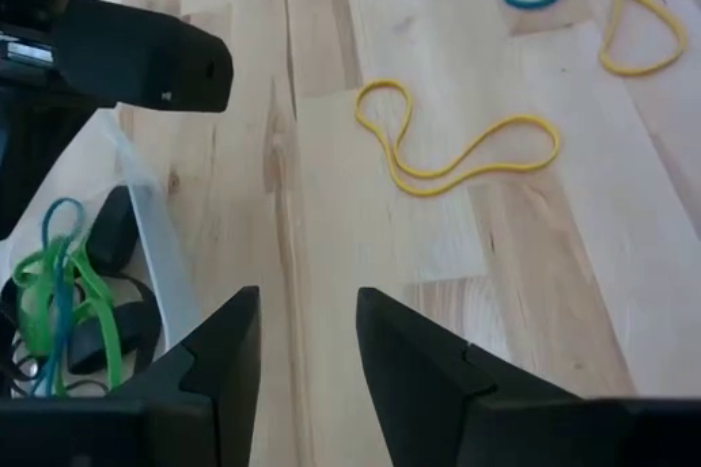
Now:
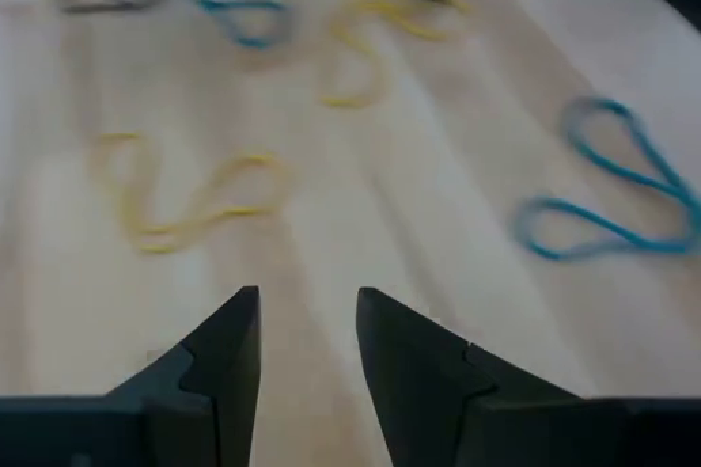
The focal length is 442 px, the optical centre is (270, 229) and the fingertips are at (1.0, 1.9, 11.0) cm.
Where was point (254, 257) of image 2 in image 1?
[522, 212]
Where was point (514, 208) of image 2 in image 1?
out of view
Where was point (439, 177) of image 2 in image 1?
out of view
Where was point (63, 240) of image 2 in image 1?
[326, 173]
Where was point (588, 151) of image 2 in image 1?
out of view
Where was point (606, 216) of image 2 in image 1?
out of view
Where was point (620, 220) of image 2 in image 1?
out of view
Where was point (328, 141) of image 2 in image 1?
[609, 110]
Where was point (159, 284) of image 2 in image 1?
[420, 224]
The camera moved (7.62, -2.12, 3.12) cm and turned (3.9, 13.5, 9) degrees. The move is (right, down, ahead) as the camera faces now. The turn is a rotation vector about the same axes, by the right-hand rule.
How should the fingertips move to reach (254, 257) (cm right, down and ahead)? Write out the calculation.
Same point in image 1: (522, 212)
Lens distortion: small
Corrected for the turn = (522, 212) rotated by (-3.9, -13.5, -9) degrees = (395, 215)
Parallax in x = 395 - 254 = 141 px
Pixels from centre = 395 - 270 = 125 px
Depth = (focal length * move right - pixels from centre * move ahead) / parallax = (442 * 7.62 - 125 * 3.12) / 141 = (3368.04 - 390) / 141 = 2978.04 / 141 = 21.1 cm
Right of the camera = (x - centre x) * depth / focal length = (254 - 270) * 21.1 / 442 = -0.8 cm
Down from the camera = (y - centre y) * depth / focal length = (257 - 229) * 21.1 / 442 = 1.3 cm
From the fingertips = (right, down, depth) - fingertips = (-0.8, 1.3, 21.1) - (1.0, 1.9, 11.0) = (-1.8, -0.6, 10.1) cm
Would closing now pinch that exact spot? no
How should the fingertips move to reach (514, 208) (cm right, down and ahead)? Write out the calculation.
Same point in image 1: out of view, so can't triangulate
Depth ≈ 20.1 cm
Right of the camera = (x - centre x) * depth / focal length = (514 - 270) * 20.1 / 442 = 11.1 cm
Down from the camera = (y - centre y) * depth / focal length = (208 - 229) * 20.1 / 442 = -1.0 cm
From the fingertips = (right, down, depth) - fingertips = (11.1, -1.0, 20.1) - (1.0, 1.9, 11.0) = (10.1, -2.9, 9.1) cm
Would closing now pinch that exact spot? no
